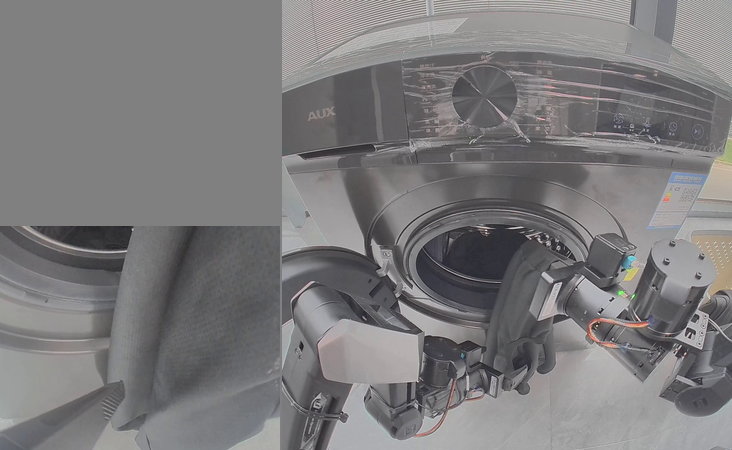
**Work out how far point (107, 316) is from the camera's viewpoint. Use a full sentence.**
The camera depth at point (107, 316) is 187 millimeters.

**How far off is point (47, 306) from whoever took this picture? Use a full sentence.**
Point (47, 306) sits 147 millimeters from the camera.

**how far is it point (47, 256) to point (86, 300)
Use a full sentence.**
In the real scene, point (47, 256) and point (86, 300) are separated by 66 millimeters, point to point.

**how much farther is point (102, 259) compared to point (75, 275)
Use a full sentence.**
Point (102, 259) is more remote from the camera than point (75, 275) by 34 millimeters.

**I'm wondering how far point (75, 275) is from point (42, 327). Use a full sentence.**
A string stretched from point (42, 327) to point (75, 275) would measure 60 millimeters.

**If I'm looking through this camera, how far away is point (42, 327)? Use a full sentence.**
The distance from the camera to point (42, 327) is 168 millimeters.

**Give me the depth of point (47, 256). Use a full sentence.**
Seen from the camera, point (47, 256) lies at a depth of 160 millimeters.

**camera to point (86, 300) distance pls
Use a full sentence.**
Relative to the camera, point (86, 300) sits at a depth of 158 millimeters.

